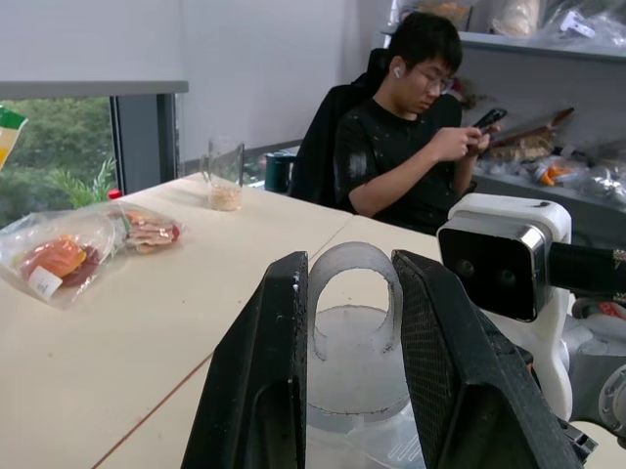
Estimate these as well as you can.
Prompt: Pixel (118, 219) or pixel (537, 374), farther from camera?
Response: pixel (118, 219)

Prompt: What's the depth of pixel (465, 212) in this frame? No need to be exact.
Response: 165 mm

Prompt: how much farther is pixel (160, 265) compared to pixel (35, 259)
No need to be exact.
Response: 73 mm

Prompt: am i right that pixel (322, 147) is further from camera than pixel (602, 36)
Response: no

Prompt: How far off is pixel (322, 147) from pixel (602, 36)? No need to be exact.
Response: 1003 mm

